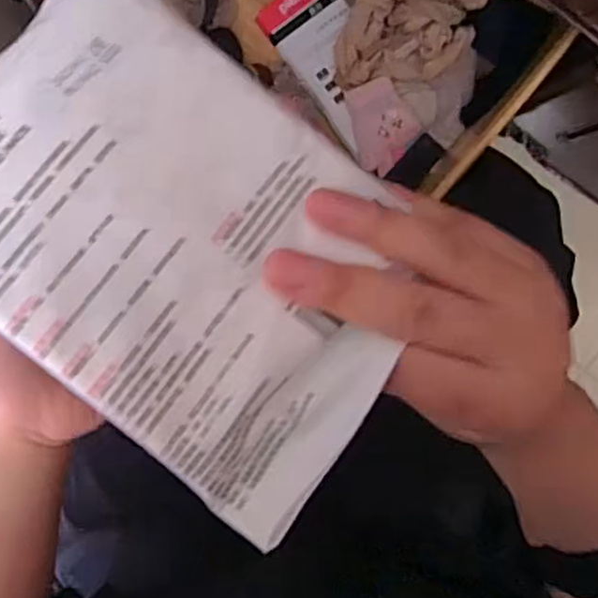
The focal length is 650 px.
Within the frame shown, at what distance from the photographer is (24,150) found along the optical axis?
0.197 m

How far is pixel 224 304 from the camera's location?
217mm

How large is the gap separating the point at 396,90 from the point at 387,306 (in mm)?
724

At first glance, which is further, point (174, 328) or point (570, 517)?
point (570, 517)

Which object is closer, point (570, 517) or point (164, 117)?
point (164, 117)

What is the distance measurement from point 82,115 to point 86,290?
5.8 centimetres

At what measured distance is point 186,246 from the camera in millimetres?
212

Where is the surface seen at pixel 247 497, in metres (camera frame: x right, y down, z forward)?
(-0.018, 0.065, 0.219)

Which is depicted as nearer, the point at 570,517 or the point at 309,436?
the point at 309,436

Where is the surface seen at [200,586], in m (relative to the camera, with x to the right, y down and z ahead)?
(-0.066, 0.181, 0.421)

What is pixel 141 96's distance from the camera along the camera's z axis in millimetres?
209

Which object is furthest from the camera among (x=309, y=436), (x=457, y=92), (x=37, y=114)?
(x=457, y=92)

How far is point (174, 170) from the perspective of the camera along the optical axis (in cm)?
21.1

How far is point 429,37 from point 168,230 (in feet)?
2.456

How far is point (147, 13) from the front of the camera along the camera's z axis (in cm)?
21.1

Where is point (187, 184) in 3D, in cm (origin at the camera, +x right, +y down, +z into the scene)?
(-3.8, -3.9, 21.3)

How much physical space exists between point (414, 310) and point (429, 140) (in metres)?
0.723

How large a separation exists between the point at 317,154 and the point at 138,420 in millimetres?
109

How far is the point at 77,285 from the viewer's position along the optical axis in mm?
200

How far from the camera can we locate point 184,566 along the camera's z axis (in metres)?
0.426

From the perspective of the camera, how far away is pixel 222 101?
0.218 meters

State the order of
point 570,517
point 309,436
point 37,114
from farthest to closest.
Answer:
point 570,517 > point 309,436 > point 37,114

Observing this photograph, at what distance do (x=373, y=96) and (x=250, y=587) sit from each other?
660 mm
